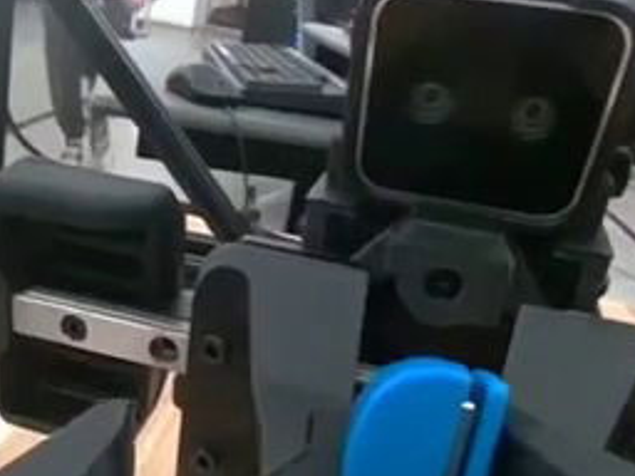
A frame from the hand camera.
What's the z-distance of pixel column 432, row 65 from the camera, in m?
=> Approximately 0.146 metres.
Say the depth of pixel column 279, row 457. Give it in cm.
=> Approximately 11.4 centimetres.
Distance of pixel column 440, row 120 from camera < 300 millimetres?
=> Yep.
